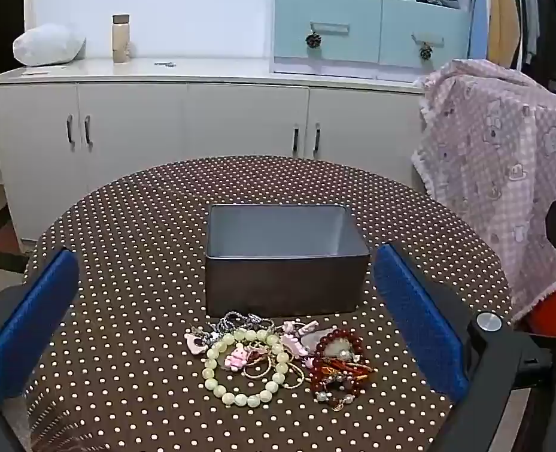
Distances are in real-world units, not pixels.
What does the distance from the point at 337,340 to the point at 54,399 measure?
230 mm

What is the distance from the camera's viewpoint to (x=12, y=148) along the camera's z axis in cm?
107.2

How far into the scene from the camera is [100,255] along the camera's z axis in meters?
0.38

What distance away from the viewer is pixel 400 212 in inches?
20.30

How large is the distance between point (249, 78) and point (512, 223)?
0.85 meters

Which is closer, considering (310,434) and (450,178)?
(310,434)

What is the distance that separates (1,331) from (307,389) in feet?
0.81

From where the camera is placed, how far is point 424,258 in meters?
0.42

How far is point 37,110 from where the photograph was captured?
1.01 meters

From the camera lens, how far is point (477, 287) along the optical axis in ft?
1.23

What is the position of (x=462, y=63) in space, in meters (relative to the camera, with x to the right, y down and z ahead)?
(0.639, -0.497, 1.045)

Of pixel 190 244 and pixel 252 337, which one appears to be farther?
pixel 190 244

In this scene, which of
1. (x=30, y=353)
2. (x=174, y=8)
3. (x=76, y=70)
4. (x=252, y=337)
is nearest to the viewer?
(x=30, y=353)

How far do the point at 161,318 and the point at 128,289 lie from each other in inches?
2.03

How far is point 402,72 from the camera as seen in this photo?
1.16m

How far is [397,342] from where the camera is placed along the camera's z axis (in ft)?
1.04

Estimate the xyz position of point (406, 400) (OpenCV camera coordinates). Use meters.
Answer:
(0.104, 0.143, 0.261)

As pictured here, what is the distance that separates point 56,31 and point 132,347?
1423 mm

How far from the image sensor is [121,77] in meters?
1.00

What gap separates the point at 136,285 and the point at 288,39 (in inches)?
38.82

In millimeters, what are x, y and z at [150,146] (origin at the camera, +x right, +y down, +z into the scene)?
(-409, -247, 1119)

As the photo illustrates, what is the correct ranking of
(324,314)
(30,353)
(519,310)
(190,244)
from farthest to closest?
(519,310), (190,244), (324,314), (30,353)

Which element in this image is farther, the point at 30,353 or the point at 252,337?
the point at 252,337
